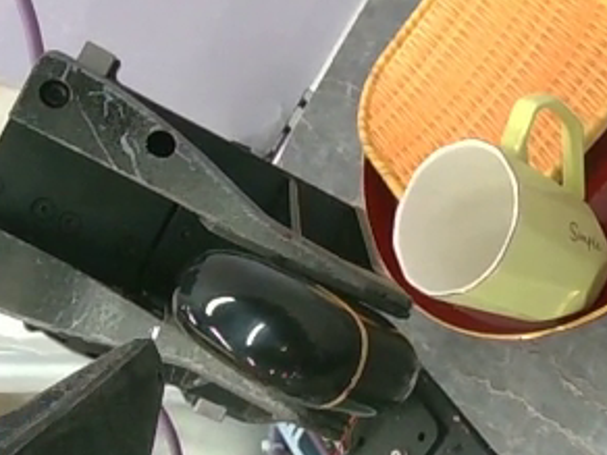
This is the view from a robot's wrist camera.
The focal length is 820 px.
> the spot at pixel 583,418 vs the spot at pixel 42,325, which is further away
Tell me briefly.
Probably the spot at pixel 583,418.
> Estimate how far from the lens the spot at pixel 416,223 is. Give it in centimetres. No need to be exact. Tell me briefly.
The spot at pixel 416,223 sits about 43 cm away.
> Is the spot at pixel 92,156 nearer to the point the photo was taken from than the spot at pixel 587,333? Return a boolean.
true
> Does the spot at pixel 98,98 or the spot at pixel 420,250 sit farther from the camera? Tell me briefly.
The spot at pixel 420,250, it's more distant.
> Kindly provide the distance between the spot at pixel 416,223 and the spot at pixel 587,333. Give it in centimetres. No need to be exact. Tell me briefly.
roughly 12 cm
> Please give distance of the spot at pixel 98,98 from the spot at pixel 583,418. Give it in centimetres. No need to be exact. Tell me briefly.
Close to 34 cm.
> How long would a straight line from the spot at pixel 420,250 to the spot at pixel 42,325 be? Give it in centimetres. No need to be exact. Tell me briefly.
Around 24 cm, point to point.
